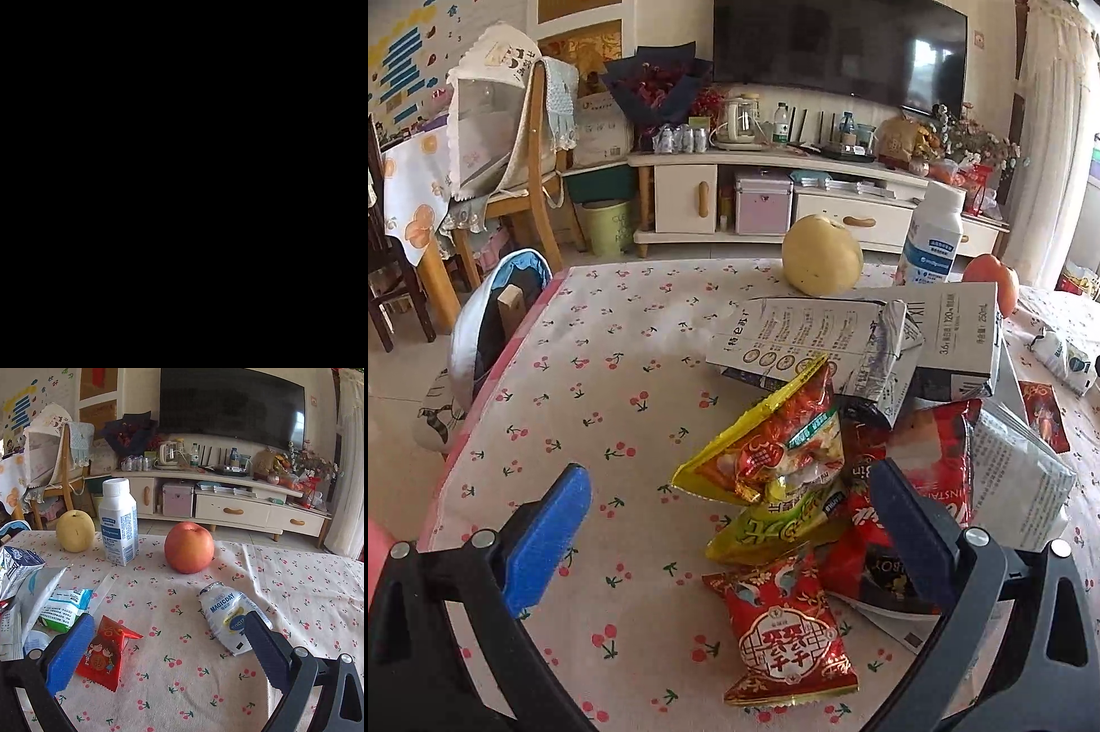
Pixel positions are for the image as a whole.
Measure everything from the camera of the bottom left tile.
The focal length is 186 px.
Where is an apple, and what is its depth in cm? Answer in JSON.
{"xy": [188, 547], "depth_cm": 26.0}
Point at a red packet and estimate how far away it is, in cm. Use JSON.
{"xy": [104, 652], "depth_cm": 15.5}
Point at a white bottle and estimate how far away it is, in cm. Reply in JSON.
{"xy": [118, 523], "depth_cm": 25.5}
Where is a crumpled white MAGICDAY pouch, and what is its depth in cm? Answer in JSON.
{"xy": [229, 616], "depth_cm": 19.3}
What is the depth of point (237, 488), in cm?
123.1
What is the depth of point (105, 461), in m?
1.323
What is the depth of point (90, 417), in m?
1.207
